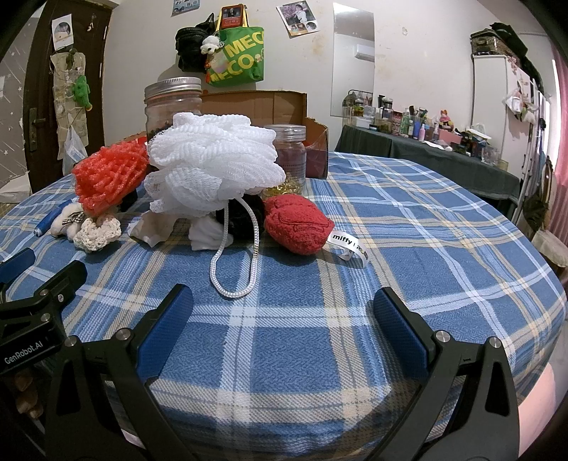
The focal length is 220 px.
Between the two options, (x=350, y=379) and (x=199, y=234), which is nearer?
(x=350, y=379)

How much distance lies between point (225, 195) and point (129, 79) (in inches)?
70.78

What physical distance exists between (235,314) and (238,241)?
6.6cm

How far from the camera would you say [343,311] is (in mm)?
103

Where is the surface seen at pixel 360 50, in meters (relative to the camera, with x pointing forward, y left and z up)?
(1.048, -0.524, 1.181)

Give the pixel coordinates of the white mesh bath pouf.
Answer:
(213,166)

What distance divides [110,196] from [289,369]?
0.16m

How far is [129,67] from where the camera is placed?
99.9 centimetres

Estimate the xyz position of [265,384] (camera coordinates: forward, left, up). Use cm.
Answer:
(6.9, 0.6, -6.2)

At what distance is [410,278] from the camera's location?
0.402 ft

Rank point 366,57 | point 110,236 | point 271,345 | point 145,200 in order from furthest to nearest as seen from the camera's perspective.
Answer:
point 366,57
point 145,200
point 110,236
point 271,345

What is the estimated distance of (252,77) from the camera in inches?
40.61

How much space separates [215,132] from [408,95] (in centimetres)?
169.5

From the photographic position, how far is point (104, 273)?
0.374ft

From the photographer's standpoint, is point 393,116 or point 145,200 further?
point 393,116

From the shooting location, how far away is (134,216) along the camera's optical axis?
18.6cm

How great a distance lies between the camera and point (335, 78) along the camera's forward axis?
1166mm

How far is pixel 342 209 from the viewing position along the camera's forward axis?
0.694 feet
